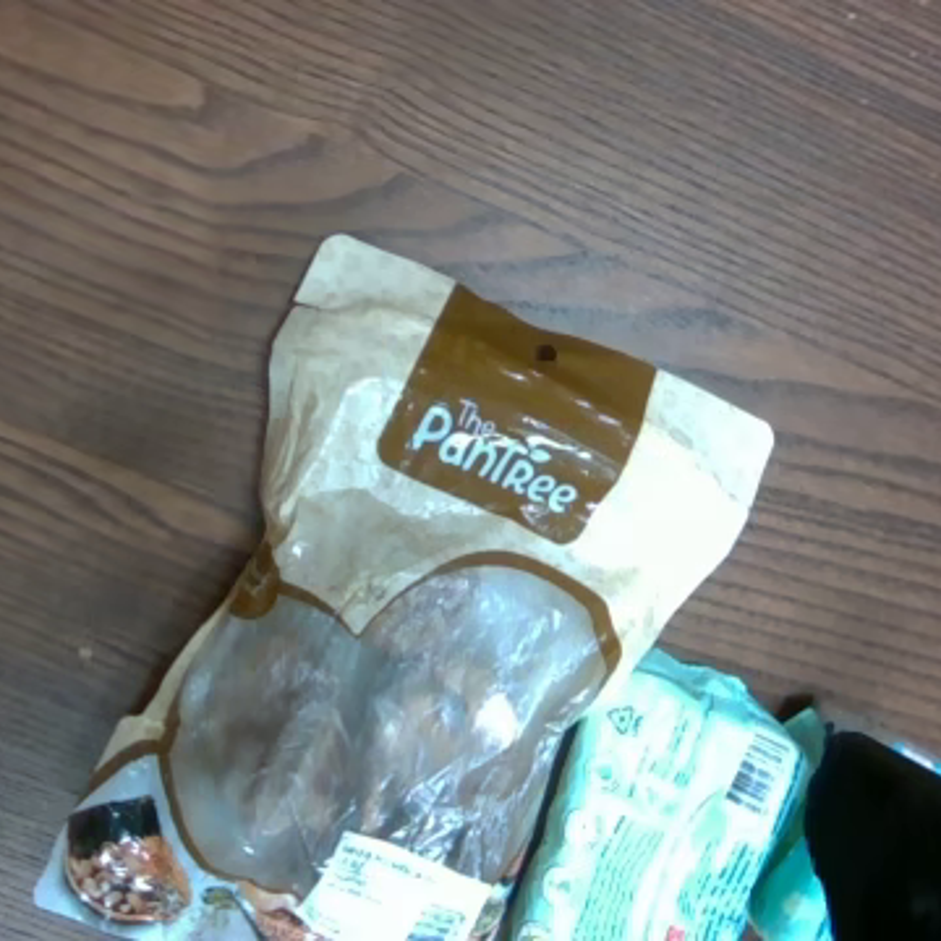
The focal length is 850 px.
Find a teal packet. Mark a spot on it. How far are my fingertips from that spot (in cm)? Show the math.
Where the fingertips would meet: pixel (375, 773), depth ~ 9.5 cm
Teal packet: pixel (680, 772), depth ~ 27.0 cm
Ahead = object depth - fingertip depth = 27.0 - 9.5 = 17.5 cm
Right of the fingertips ~ 9.6 cm
Down from the fingertips ~ 6.2 cm
Straight-line distance = sqrt(ahead**2 + right**2 + down**2) = sqrt(17.5**2 + 9.6**2 + 6.2**2) = 20.9 cm
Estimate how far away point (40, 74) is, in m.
0.263
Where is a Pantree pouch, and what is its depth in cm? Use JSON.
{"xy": [505, 479], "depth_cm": 25.1}
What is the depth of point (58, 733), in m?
0.276
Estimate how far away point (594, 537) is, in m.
0.259
